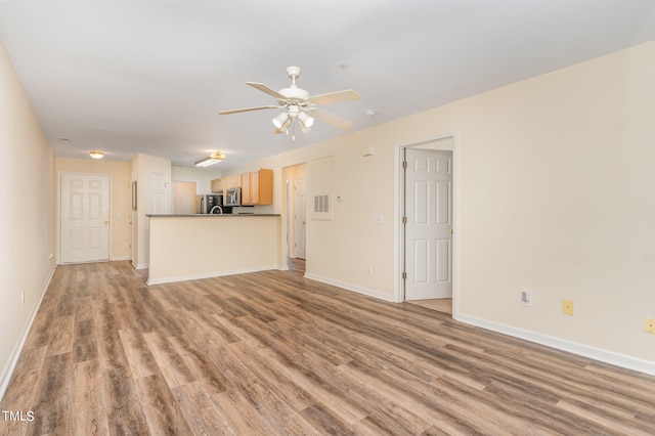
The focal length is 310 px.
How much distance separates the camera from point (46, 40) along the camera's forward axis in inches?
85.9

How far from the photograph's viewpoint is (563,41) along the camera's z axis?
2223 mm

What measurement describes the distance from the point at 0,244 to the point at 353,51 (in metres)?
2.85

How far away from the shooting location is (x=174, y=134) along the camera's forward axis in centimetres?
477

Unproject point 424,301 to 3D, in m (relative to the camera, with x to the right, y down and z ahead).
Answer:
(1.28, 1.10, 4.13)

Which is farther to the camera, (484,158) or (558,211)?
(484,158)

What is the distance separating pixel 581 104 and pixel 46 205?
23.1ft

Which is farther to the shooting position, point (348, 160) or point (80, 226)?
point (80, 226)

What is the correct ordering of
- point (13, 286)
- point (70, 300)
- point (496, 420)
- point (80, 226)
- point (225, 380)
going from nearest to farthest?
point (496, 420) → point (225, 380) → point (13, 286) → point (70, 300) → point (80, 226)

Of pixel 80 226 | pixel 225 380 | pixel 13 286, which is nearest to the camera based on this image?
pixel 225 380

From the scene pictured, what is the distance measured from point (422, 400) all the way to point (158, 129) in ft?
15.1

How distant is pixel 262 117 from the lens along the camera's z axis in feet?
13.0

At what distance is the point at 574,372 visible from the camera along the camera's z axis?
2.29 metres

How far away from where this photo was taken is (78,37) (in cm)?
214

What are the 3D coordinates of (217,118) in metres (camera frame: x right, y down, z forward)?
(-1.40, -1.27, 3.98)

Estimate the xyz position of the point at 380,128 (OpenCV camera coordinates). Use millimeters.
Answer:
(723, -1229, 4281)

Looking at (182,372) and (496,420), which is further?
(182,372)

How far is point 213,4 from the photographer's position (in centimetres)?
181

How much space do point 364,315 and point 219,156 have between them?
423 cm

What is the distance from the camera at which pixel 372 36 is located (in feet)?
7.02

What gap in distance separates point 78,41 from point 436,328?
3839 mm

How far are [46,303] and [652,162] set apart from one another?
6330 mm

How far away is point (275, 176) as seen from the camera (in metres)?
6.58
